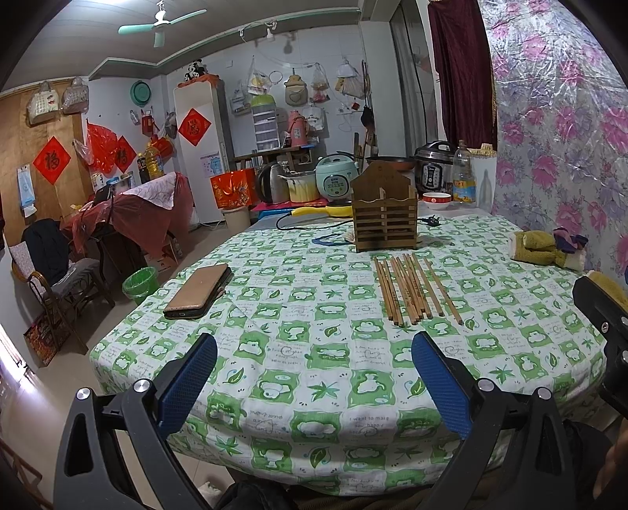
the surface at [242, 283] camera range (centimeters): 44.8
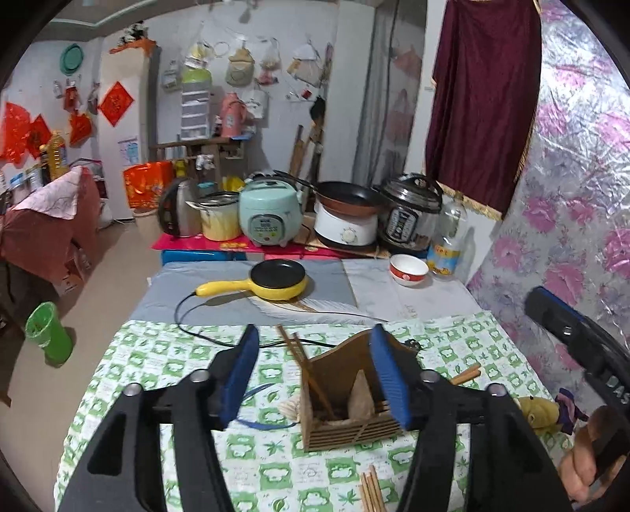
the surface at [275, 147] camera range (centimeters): 205.4
